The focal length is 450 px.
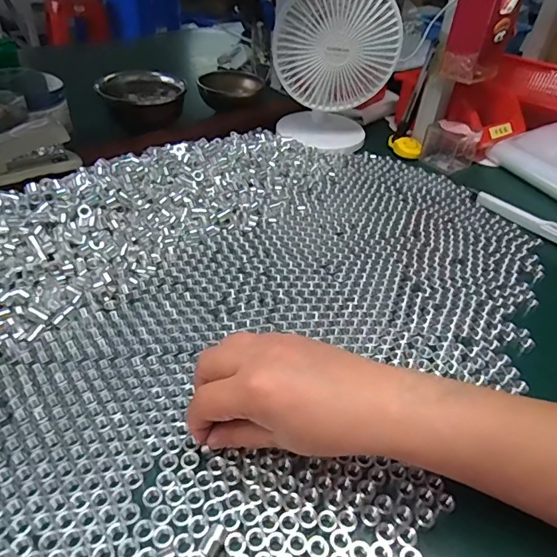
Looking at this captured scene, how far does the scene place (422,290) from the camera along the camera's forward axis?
436 millimetres

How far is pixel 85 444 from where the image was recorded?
11.86 inches

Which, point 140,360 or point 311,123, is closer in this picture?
point 140,360

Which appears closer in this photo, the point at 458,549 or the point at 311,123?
the point at 458,549

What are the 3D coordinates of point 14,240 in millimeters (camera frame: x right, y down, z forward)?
(-233, -33, 401)

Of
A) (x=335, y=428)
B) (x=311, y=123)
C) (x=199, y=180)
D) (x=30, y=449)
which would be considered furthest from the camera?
(x=311, y=123)

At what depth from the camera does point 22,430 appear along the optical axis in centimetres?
30.5

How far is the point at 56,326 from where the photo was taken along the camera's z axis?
37.2 centimetres

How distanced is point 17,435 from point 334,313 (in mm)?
257

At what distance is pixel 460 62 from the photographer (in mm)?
567

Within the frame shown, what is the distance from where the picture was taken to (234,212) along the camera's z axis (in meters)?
0.51

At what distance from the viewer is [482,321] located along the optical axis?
40.5 cm

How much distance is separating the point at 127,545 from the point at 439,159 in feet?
2.01

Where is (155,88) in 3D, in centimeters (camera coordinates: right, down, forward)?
(-18.6, -28.9, 69.0)

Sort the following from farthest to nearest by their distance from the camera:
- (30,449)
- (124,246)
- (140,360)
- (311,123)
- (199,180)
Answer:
(311,123) > (199,180) > (124,246) > (140,360) > (30,449)

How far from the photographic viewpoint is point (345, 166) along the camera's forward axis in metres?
0.62

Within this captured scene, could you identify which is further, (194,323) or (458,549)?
(194,323)

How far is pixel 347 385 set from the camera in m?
0.25

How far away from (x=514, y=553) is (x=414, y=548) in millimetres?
62

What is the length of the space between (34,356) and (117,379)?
0.07 metres

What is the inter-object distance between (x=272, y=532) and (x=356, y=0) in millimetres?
577

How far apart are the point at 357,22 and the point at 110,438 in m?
0.55

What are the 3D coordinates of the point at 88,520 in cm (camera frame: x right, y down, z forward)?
(-11.2, 14.2, 26.6)
